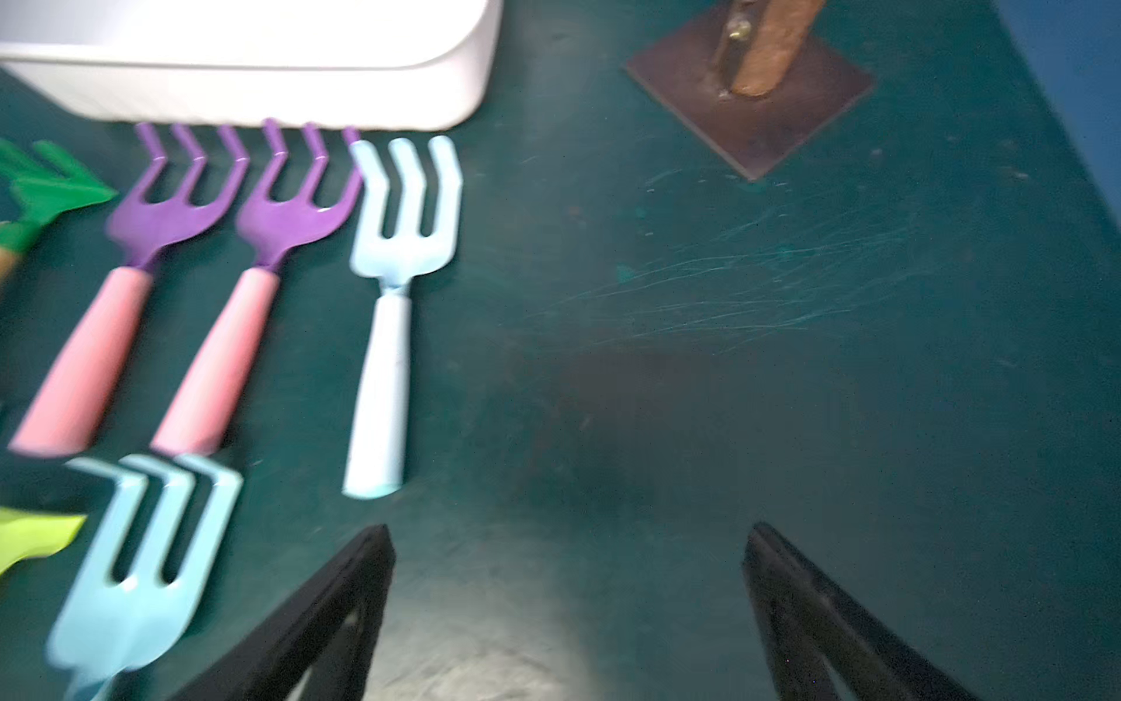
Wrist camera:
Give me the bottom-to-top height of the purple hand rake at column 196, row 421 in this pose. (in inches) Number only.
0.8
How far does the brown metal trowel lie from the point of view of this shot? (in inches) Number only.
11.6
